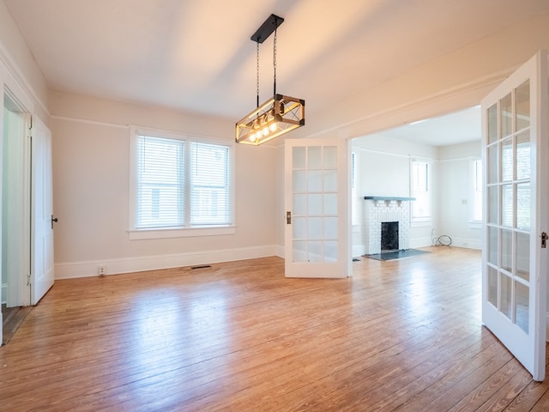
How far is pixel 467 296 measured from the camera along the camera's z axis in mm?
3389

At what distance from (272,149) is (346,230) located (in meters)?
2.65

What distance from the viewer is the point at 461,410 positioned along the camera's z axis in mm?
1526

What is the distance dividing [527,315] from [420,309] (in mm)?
1160

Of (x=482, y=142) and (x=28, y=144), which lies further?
(x=28, y=144)

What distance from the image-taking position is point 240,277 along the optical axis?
4219 millimetres

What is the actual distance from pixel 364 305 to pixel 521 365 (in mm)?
1373

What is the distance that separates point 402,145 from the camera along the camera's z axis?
6879 mm

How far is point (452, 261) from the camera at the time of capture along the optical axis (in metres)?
5.41

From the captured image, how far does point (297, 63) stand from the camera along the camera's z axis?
3146 millimetres

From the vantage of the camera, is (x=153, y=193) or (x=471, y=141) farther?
(x=471, y=141)

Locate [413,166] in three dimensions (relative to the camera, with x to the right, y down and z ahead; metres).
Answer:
(3.77, -1.08, 7.17)

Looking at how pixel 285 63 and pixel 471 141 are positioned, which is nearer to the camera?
pixel 285 63

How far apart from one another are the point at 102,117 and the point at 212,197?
222cm

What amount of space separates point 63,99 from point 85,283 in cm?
279

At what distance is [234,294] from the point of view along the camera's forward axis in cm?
345

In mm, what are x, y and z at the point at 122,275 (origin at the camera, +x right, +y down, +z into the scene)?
(-2484, 1126, 4324)

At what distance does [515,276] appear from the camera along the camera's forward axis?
204cm

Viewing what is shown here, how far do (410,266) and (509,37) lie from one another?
373 cm

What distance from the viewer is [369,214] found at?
610cm

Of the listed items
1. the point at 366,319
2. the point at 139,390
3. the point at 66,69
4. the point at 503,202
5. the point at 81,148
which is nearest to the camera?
the point at 139,390

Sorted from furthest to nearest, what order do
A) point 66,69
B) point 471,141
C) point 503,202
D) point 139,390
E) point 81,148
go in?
1. point 471,141
2. point 81,148
3. point 66,69
4. point 503,202
5. point 139,390

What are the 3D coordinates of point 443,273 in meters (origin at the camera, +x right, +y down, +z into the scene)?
(2.86, 1.14, 4.50)
